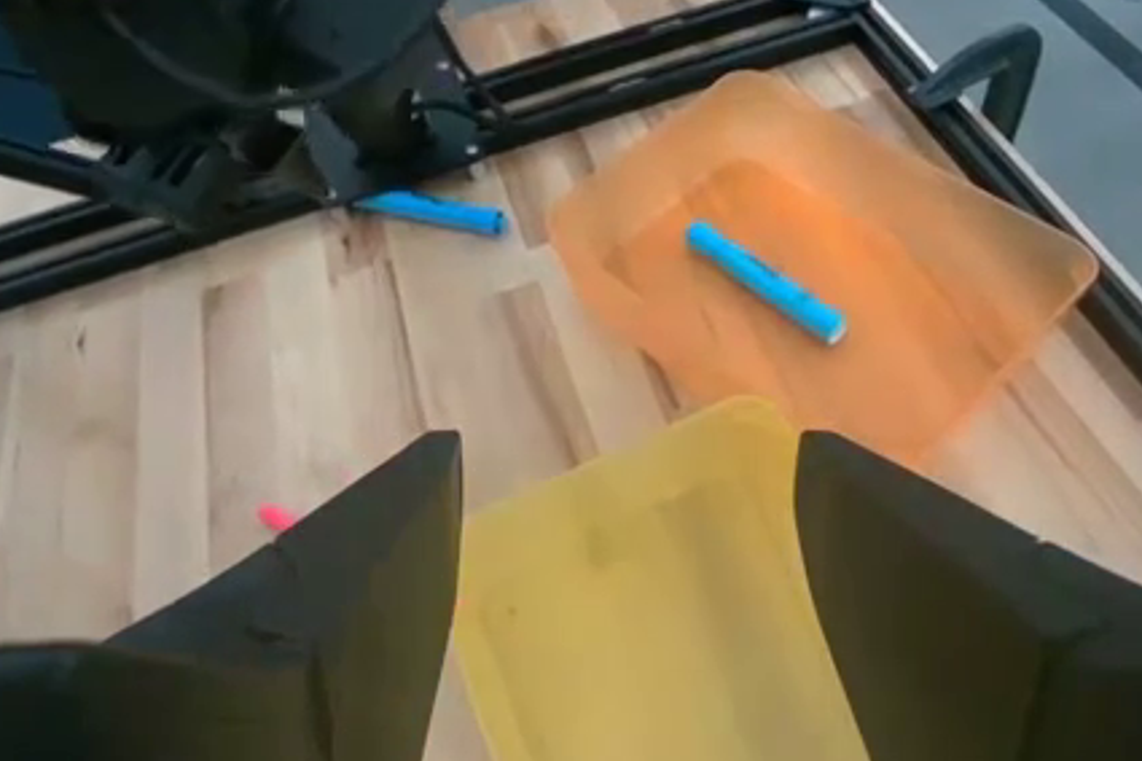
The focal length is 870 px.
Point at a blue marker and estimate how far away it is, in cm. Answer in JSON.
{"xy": [761, 278], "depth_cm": 53.3}
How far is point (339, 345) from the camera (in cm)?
57.6
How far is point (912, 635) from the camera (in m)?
0.079
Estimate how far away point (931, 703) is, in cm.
7.6
